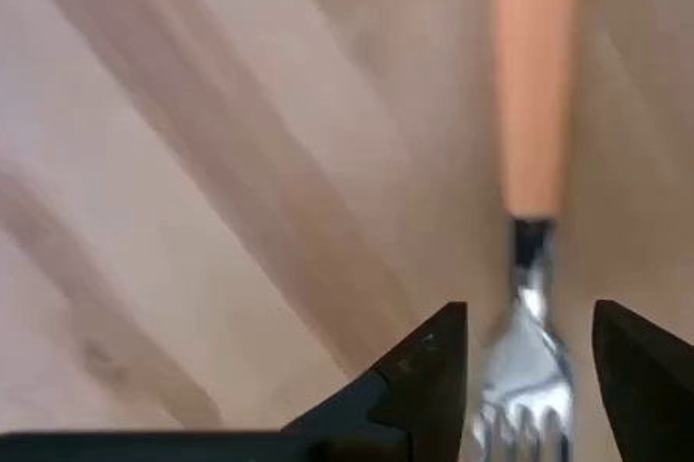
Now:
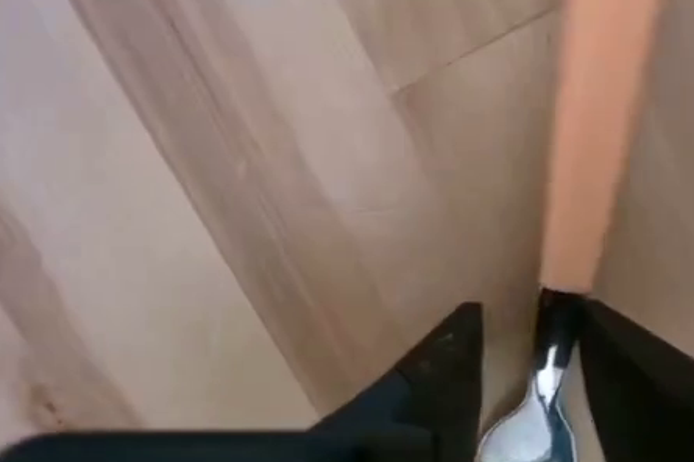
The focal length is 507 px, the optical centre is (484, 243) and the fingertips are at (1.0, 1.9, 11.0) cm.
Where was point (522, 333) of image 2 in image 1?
[504, 260]
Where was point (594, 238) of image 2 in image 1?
[550, 170]
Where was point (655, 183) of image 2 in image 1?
[616, 113]
